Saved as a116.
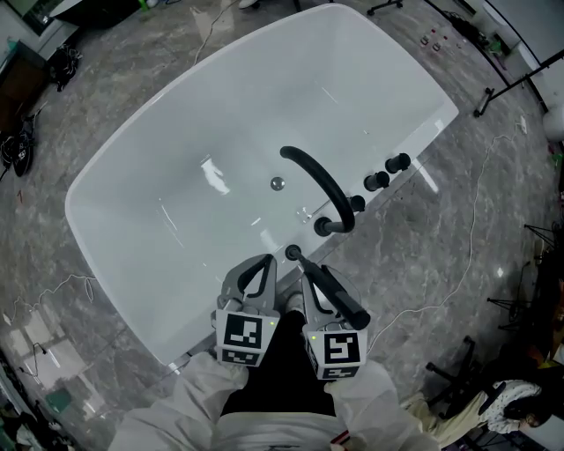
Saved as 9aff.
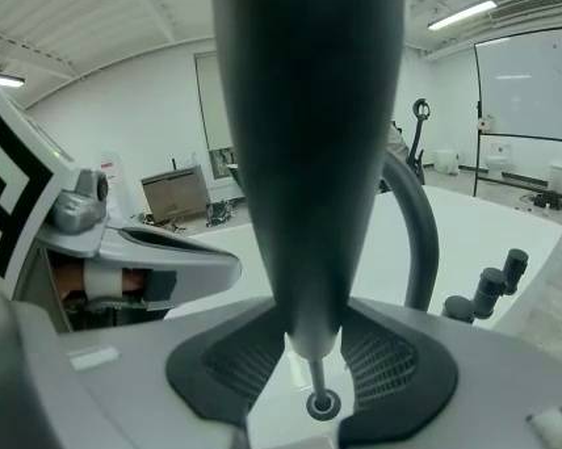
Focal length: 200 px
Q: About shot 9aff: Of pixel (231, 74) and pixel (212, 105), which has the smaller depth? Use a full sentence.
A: Looking at pixel (231, 74) and pixel (212, 105), the camera sits closer to pixel (231, 74).
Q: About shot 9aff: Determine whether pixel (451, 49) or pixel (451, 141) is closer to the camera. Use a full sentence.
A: In the comparison between pixel (451, 49) and pixel (451, 141), the closer to the camera is pixel (451, 49).
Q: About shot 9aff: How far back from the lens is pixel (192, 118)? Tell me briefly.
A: The depth at pixel (192, 118) is 2.69 metres.
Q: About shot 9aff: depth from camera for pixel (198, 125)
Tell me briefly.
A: Pixel (198, 125) is at a depth of 2.74 metres.
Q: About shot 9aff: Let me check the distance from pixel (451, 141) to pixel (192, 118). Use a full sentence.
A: In the real scene, pixel (451, 141) and pixel (192, 118) are separated by 4.76 metres, point to point.
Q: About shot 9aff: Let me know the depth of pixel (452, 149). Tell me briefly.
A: The depth at pixel (452, 149) is 2.86 metres.
